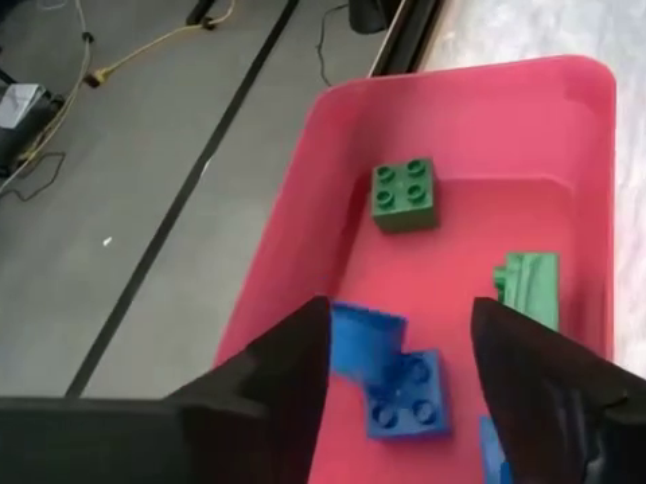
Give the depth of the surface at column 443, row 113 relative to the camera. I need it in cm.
20.5 cm
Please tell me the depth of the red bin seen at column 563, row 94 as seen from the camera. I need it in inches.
6.9 in
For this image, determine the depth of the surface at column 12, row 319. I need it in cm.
175.9 cm
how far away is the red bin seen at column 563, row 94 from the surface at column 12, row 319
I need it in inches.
82.1 in
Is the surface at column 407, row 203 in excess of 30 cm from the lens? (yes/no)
no
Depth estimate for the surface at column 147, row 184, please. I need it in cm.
183.1 cm
